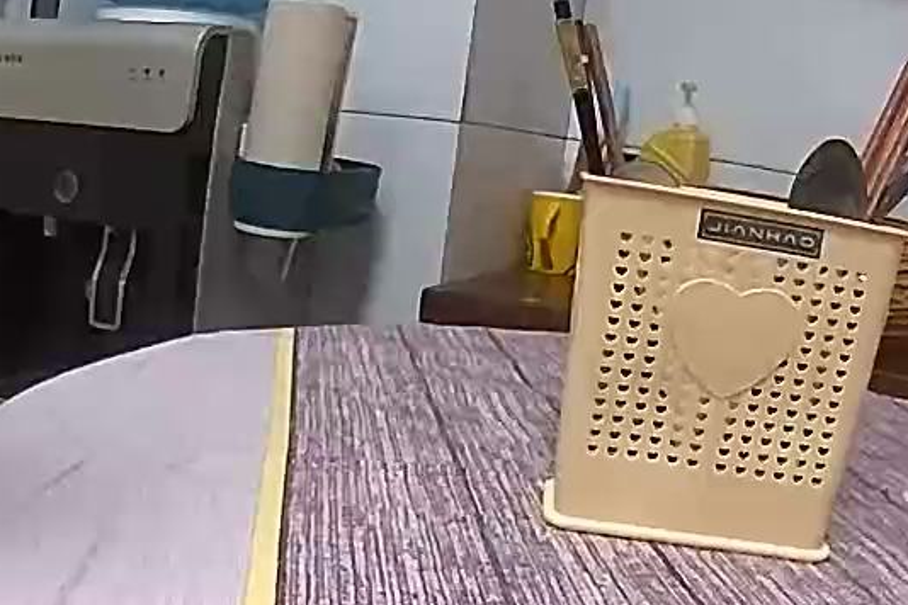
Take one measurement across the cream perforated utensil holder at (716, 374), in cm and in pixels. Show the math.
Real span ~ 12.9 cm
Opposite edges: (571, 351), (864, 389)
Apparent span = sqrt((864 - 571)**2 + (389 - 351)**2) = 295 px
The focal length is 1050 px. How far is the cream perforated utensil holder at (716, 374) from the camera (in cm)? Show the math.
Distance = focal length * real span / apparent span = 1050 * 12.9 / 295 = 45.9 cm
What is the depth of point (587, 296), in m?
0.43
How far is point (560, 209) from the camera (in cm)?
130.8
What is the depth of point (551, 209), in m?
1.31
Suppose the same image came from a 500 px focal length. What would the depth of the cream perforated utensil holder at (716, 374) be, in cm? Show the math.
Distance = focal length * real span / apparent span = 500 * 12.9 / 295 = 21.9 cm
